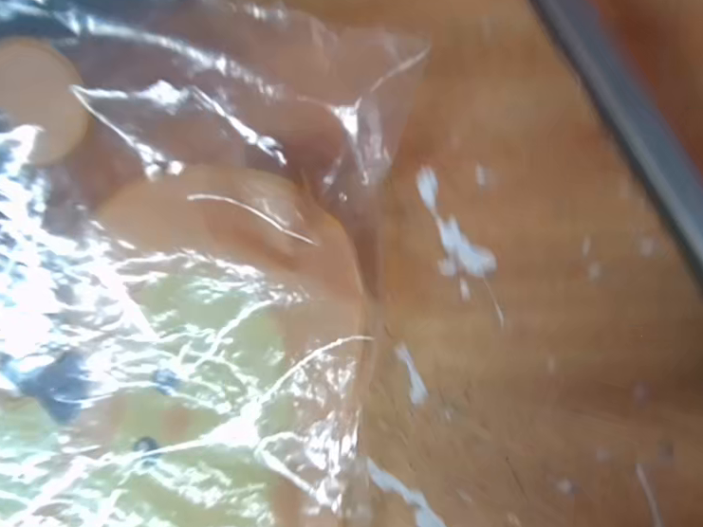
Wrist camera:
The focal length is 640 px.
[INFO] more distant: pixel (654, 448) or pixel (193, 360): pixel (193, 360)
[INFO] depth reading for pixel (325, 496) (inches): 6.7
[INFO] pixel (553, 431) distance to camera (inches): 5.7
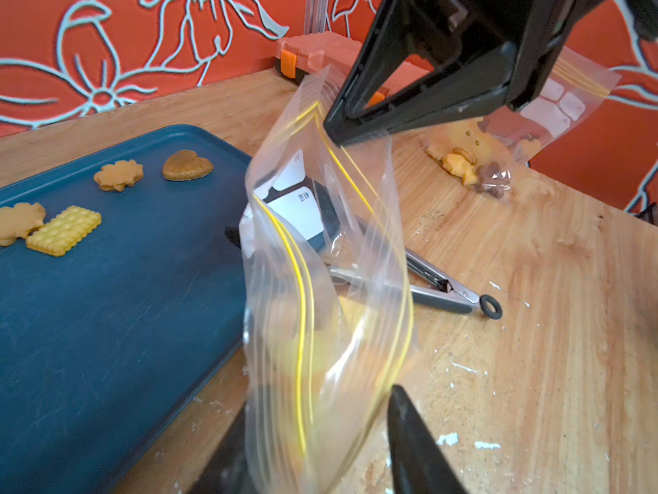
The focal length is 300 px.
[INFO] more distant: pixel (198, 336) or pixel (505, 179): pixel (505, 179)
[INFO] depth reading for pixel (25, 363) (inches): 8.0
[INFO] pixel (480, 63) distance to camera (inches): 4.6
